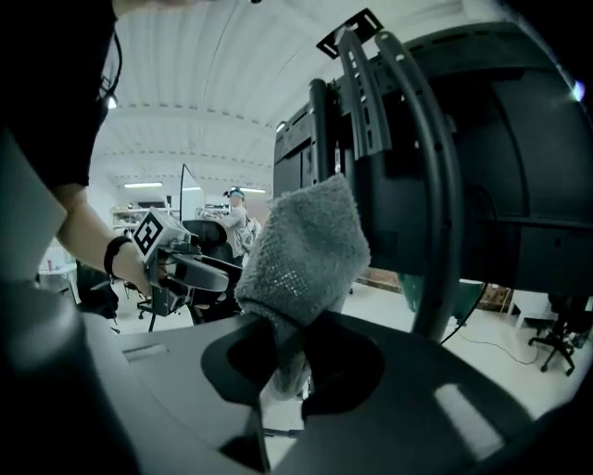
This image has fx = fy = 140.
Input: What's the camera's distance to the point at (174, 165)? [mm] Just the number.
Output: 2762
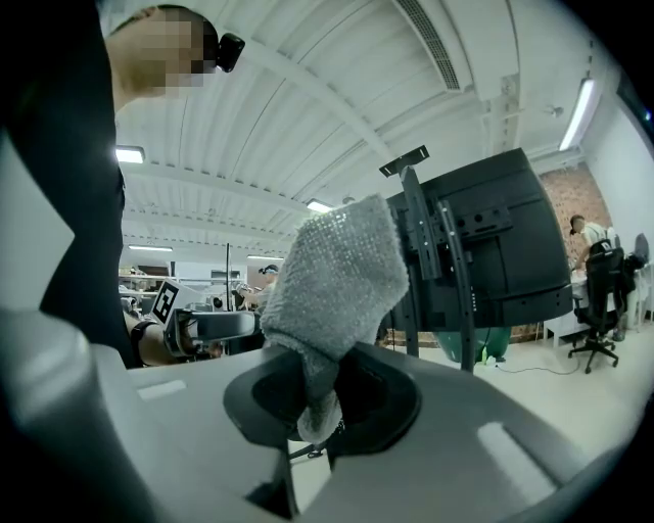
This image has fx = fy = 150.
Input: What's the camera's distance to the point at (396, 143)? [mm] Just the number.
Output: 1571
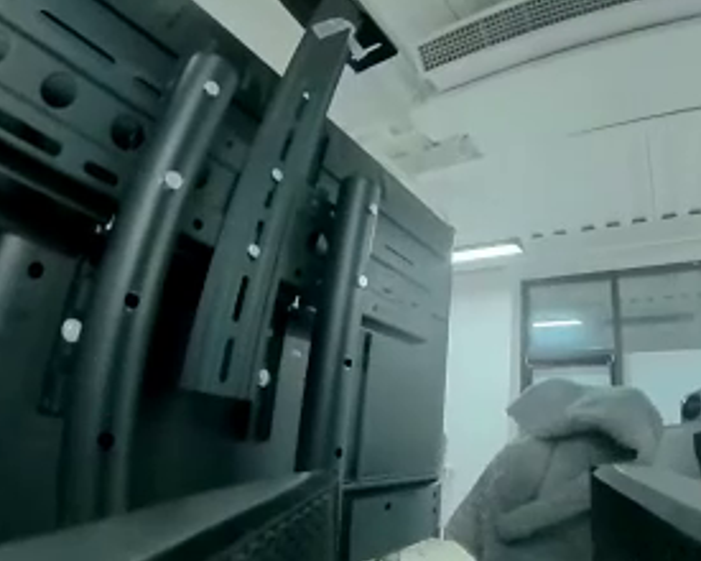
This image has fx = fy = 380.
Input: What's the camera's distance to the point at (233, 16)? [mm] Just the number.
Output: 1794
